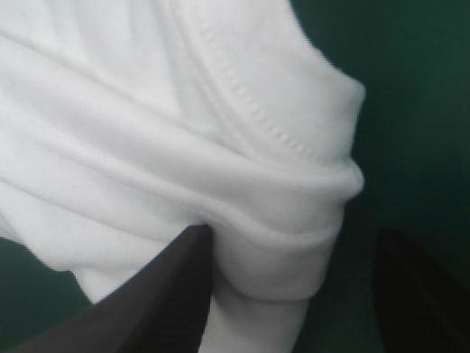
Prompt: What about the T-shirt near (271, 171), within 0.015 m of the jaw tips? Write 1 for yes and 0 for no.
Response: 0

